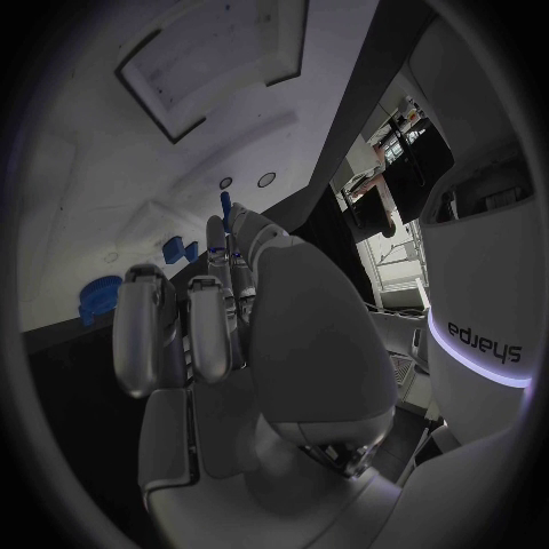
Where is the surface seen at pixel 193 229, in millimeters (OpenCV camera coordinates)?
(-89, -41, 163)

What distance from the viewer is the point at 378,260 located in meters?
3.365

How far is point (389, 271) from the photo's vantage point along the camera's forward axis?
10.515ft

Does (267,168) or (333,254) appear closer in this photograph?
(267,168)

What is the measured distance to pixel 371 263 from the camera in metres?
3.440

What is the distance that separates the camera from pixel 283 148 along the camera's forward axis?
123mm

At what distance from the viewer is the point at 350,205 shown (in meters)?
1.293

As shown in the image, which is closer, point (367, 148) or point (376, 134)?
point (376, 134)

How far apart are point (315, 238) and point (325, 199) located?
317 mm

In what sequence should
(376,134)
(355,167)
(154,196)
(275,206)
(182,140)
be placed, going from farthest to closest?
(355,167), (376,134), (275,206), (154,196), (182,140)

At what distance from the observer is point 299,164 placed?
17.2 cm

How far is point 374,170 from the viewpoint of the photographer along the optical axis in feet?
4.268

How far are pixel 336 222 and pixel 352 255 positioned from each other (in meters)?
0.295

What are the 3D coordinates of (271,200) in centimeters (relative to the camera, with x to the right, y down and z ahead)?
(0.1, -9.2, 23.0)

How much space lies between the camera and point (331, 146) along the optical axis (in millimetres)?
174

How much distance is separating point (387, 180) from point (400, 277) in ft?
10.527

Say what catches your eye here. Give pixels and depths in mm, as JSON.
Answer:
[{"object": "board", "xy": [149, 184], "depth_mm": 78}]

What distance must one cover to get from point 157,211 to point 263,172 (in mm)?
103
